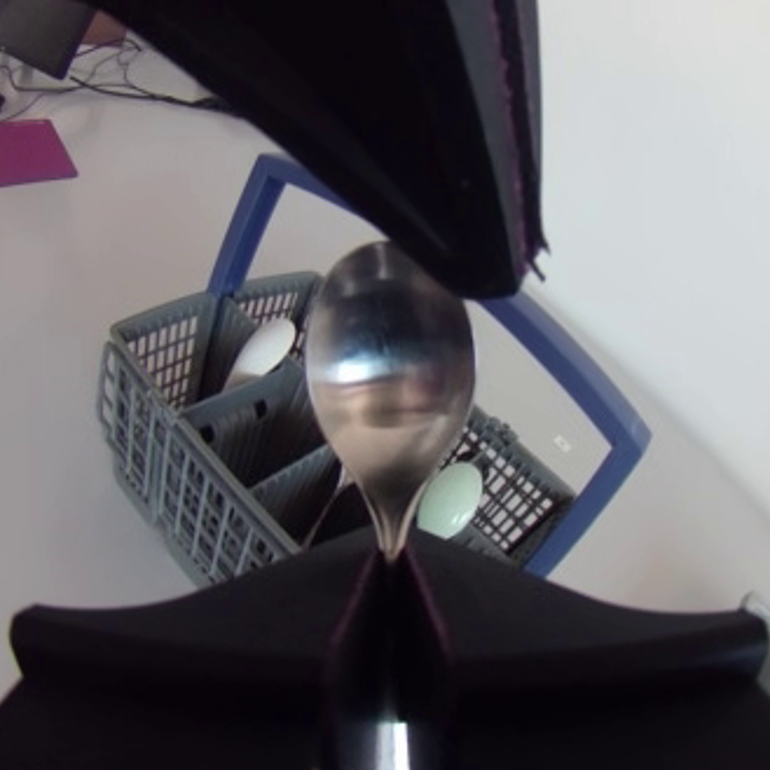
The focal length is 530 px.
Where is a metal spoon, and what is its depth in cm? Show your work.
Location: (389, 354)
Endpoints: (315, 408), (471, 390)
Size in the image = √((471 - 315)² + (408 - 390)²) = 157 px
Real size ≈ 2.5 cm
Distance from the camera = focal length × real size / size in the image = 530 × 2.5 / 157 = 8.4 cm
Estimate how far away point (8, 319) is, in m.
0.348
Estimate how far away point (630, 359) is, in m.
0.731
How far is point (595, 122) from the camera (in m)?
0.668
